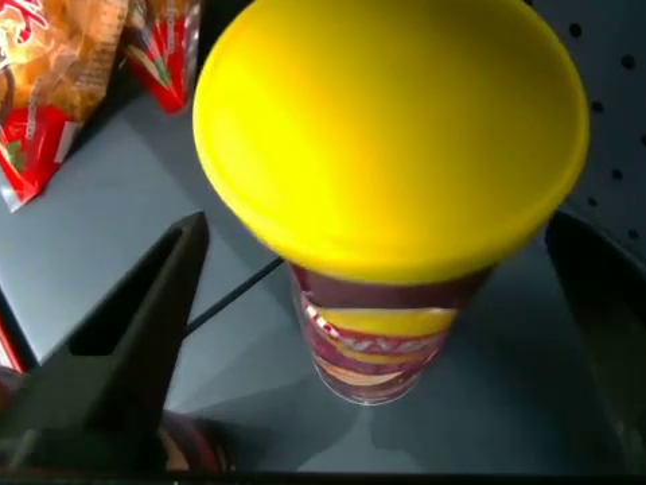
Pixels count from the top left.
So how much further back is the spot at [207, 193] than the spot at [548, 297], then?
A: 58 millimeters B: 32 millimeters C: 108 millimeters
=> A: 58 millimeters
So how much further back is the spot at [481, 390] than the spot at [578, 228], then?
A: 77 millimeters B: 145 millimeters
=> B: 145 millimeters
So how much further back is the spot at [238, 314] than the spot at [168, 249], then?
A: 175 millimeters B: 384 millimeters C: 80 millimeters D: 36 millimeters
=> A: 175 millimeters
